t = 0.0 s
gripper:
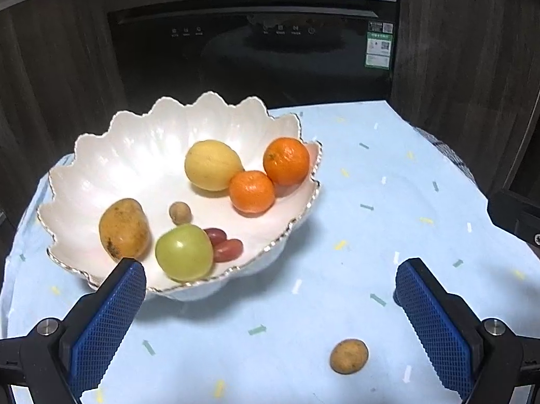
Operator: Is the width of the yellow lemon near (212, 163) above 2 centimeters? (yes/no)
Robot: Yes
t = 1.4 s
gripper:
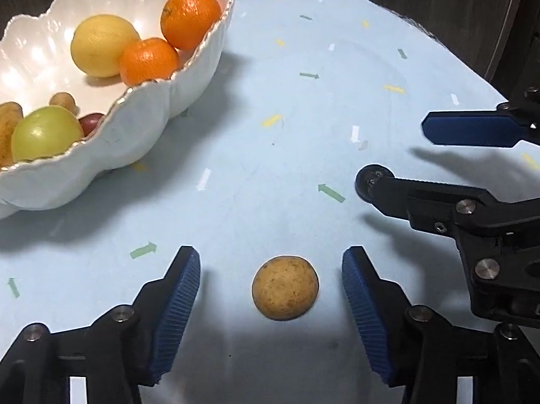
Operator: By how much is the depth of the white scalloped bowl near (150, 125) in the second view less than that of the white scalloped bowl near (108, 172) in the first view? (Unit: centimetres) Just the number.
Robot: 19.8
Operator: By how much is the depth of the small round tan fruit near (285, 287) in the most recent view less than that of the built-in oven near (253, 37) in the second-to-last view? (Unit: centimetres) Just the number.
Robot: 42.5
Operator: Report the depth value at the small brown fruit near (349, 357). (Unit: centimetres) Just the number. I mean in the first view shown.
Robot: 18.5
